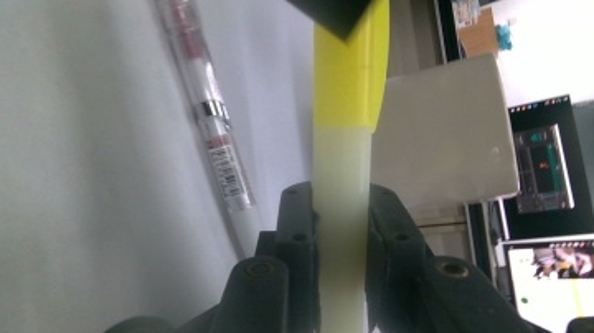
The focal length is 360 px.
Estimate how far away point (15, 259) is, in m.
0.08
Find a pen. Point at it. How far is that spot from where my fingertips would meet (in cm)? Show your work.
Where the fingertips would meet: pixel (333, 211), depth ~ 11.2 cm
Pen: pixel (182, 30), depth ~ 12.5 cm
Forward = object depth - fingertip depth = 12.5 - 11.2 = 1.3 cm
Right of the fingertips ~ -5.2 cm
Down from the fingertips ~ -6.2 cm
Distance = sqrt(forward**2 + right**2 + down**2) = sqrt(1.3**2 + (-5.2)**2 + (-6.2)**2) = 8.2 cm
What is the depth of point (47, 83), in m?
0.09
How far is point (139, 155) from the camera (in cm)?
11.1
